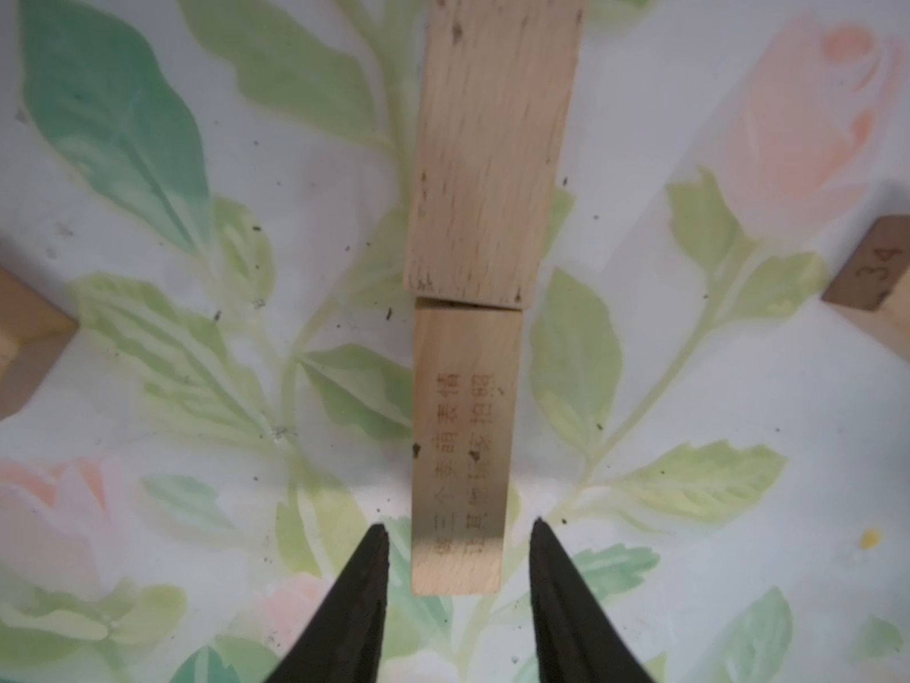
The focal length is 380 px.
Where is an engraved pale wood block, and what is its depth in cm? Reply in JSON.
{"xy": [464, 337], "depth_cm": 8.7}
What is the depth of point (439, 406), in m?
0.09
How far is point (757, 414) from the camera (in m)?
0.11
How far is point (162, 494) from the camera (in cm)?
10.7
